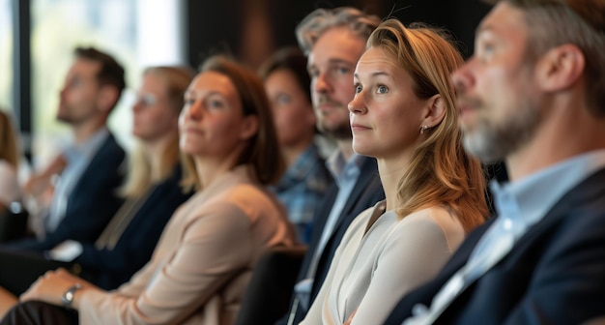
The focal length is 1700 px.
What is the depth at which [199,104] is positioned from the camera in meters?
5.19

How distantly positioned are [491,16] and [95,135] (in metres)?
5.51

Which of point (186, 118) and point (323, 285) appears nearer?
point (323, 285)

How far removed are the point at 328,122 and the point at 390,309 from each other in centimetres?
153

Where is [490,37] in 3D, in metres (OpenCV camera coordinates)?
(0.27, -0.18, 2.41)

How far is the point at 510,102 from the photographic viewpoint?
2348 mm

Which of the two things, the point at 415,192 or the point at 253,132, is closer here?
the point at 415,192

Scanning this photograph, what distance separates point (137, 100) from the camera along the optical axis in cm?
688

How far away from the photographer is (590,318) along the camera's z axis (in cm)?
211

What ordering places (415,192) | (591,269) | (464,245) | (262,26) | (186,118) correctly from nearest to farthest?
1. (591,269)
2. (464,245)
3. (415,192)
4. (186,118)
5. (262,26)

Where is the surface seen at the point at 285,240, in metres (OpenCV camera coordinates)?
(-0.05, 0.22, 4.86)

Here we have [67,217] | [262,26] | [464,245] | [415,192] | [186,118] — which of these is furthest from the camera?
[262,26]

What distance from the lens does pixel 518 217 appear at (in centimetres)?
237

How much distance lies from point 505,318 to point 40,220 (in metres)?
6.61

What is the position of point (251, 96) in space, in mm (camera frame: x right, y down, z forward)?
(-156, -204, 5245)

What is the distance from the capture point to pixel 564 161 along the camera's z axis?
2307 millimetres

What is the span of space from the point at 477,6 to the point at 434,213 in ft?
13.1

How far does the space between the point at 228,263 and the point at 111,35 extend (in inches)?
352

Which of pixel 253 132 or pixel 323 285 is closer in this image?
pixel 323 285

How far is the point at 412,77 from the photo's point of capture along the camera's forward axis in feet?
10.8

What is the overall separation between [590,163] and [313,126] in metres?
4.72

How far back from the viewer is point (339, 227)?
12.7 feet

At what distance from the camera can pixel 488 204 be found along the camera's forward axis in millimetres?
3426
